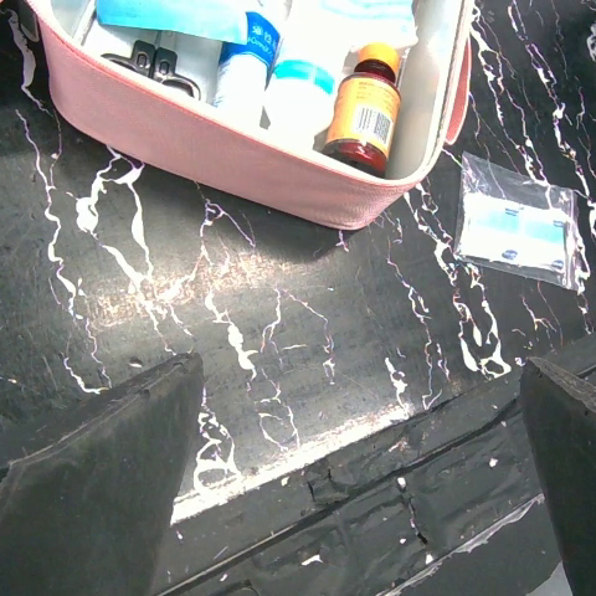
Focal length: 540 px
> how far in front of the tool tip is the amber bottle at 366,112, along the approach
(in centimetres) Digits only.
23.4
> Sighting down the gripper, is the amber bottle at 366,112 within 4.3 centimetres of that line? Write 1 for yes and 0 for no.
0
